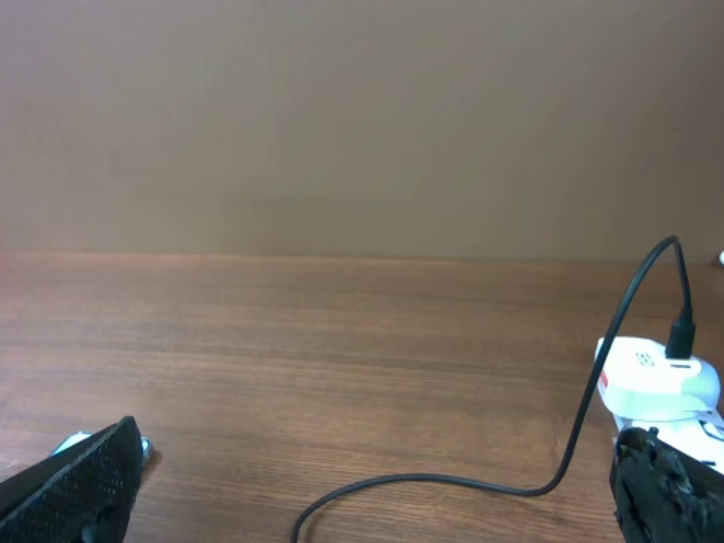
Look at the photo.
[request] Depth comparison between the point at column 148, row 50 and the point at column 233, row 251: which is farther? Answer in a sentence.
[reply] I think the point at column 233, row 251.
[request] Please give distance of the point at column 133, row 159 from the point at column 116, row 254. Tell me briefly.
[reply] About 0.150m.
[request] farther from camera: the point at column 353, row 312 than the point at column 506, row 403?
[reply] yes
